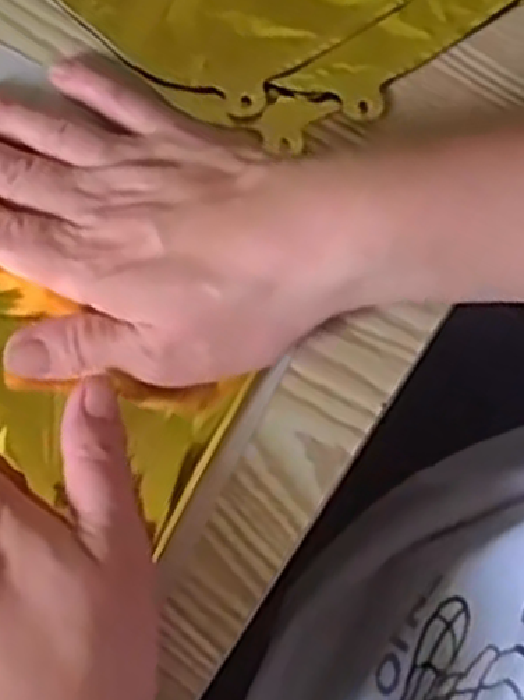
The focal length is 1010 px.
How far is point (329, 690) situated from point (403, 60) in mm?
250

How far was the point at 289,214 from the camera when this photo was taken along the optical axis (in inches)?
12.67

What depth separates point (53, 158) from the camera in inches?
14.10

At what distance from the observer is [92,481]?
31.9 centimetres

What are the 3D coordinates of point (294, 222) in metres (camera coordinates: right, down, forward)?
(0.010, -0.040, 0.320)

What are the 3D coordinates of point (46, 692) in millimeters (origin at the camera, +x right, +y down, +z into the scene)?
(-58, 90, 285)

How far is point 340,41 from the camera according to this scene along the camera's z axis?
397 millimetres

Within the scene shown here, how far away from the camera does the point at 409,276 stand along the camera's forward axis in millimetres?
316

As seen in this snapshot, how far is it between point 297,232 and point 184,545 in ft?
0.358

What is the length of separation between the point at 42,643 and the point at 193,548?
0.218 ft

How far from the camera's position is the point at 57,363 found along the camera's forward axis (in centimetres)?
34.0

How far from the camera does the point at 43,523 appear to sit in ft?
1.033

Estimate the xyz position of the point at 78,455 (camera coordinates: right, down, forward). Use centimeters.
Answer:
(-5.8, 3.2, 32.2)

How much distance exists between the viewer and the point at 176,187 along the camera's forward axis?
34.0cm

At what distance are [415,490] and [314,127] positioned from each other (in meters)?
0.197

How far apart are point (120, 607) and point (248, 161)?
0.484ft

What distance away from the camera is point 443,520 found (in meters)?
0.448

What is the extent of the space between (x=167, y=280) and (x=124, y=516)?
7.3cm
